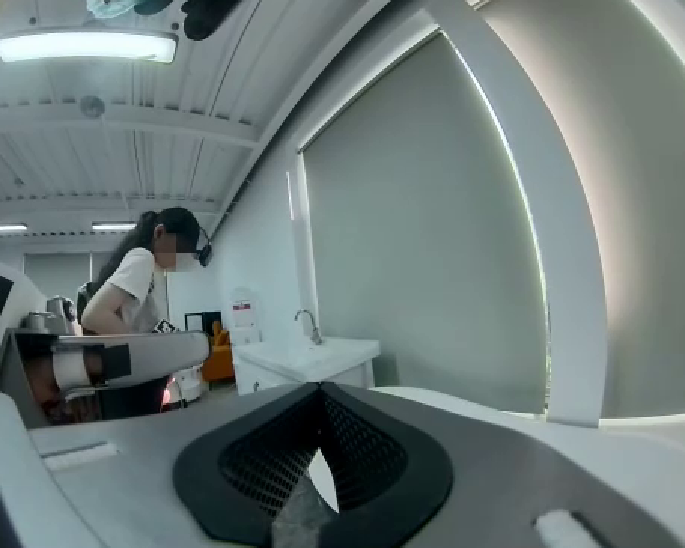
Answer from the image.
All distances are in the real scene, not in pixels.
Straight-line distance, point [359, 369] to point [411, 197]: 3.2 ft.
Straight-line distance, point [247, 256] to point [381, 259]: 6.4 ft.
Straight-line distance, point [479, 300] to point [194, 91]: 8.0 ft.
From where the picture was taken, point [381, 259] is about 4.5 ft away.
